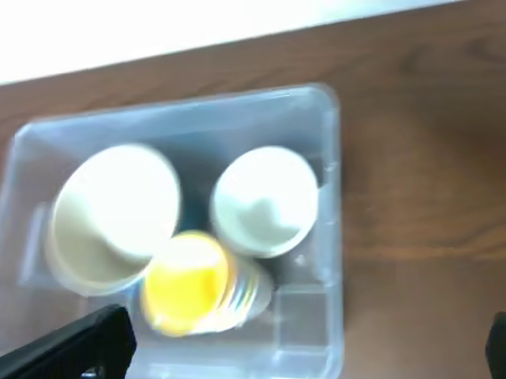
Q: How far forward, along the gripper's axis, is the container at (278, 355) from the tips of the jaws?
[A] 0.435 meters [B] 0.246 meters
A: B
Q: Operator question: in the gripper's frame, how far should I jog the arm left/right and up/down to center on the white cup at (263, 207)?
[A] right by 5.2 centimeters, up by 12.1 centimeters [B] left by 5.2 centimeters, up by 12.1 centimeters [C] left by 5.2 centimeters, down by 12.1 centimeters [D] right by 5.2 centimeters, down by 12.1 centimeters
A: C
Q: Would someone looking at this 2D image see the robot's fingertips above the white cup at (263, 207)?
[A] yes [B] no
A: B
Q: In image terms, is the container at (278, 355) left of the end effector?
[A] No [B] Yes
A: B
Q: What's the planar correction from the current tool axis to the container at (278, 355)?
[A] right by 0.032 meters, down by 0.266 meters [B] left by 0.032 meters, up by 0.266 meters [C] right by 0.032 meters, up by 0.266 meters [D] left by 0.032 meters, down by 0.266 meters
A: D
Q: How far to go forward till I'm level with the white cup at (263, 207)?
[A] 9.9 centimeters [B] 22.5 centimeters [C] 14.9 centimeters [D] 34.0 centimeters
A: D
